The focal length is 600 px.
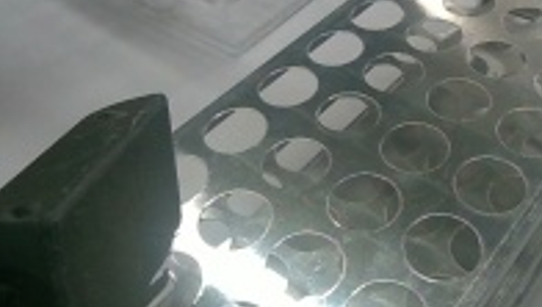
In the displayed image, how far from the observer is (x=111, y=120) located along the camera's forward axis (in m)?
0.09

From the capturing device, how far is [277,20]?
0.34 meters

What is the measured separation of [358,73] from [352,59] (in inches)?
0.64

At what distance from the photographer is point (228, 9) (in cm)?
32.7

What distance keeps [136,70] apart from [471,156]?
217 millimetres

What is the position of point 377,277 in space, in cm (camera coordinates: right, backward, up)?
(2.5, -14.0, -2.9)

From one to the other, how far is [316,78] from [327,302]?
0.08 m

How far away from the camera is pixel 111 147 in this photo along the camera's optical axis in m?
0.08

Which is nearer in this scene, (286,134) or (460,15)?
(286,134)

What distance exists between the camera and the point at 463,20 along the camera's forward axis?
0.20 m

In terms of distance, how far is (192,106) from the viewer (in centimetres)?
30.5

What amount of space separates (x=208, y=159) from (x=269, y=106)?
0.03 meters

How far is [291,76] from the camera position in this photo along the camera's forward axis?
20.1 cm

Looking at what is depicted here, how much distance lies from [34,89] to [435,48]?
0.23 m

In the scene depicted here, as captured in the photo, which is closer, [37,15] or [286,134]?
[286,134]

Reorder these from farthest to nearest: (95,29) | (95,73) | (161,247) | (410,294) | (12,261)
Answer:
(95,29) → (95,73) → (410,294) → (161,247) → (12,261)

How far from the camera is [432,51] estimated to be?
0.19 m

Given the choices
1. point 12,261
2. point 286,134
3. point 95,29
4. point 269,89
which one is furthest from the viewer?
point 95,29

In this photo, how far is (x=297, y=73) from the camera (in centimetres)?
20.0

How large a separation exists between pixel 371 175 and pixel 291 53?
0.06 metres

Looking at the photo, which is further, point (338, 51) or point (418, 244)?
point (338, 51)

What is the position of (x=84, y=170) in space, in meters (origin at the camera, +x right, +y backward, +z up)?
(-0.023, -0.079, -0.002)

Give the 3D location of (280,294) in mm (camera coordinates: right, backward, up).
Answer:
(3, -142, -33)
